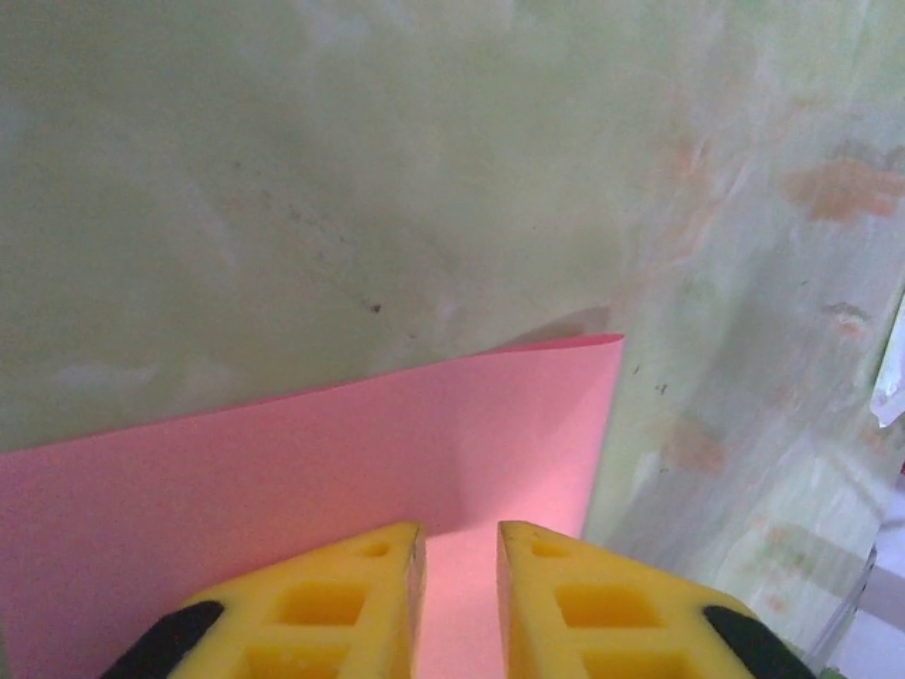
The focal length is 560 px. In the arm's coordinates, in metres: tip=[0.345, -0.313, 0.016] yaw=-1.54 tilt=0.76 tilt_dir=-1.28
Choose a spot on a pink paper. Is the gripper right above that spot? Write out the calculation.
Pink paper: at (120, 522)
Going straight down, the gripper lands at: (456, 510)
Gap right in the image ≈ -0.048 m
Gap up in the image ≈ 0.020 m (measured in the arm's xy plane; from this camera angle, the point appears below the landing spot)
Image right, in the arm's axes = (cos(yaw), sin(yaw)) = (cos(-1.54), sin(-1.54)) = (0.031, -1.000)
Image up, in the arm's axes = (-sin(yaw), cos(yaw)) = (1.000, 0.031)
Move = gap right * image right + gap up * image up = -0.048 * (0.031, -1.000) + 0.020 * (1.000, 0.031) = (0.019, 0.049) m
Goal = tip + move = (0.345, -0.313) + (0.019, 0.049) = (0.364, -0.264) m
Length of the move = sqrt(0.019^2 + 0.049^2) = 0.053 m
Lined up (within 0.02 m)? 0.053 >= 0.02, so no
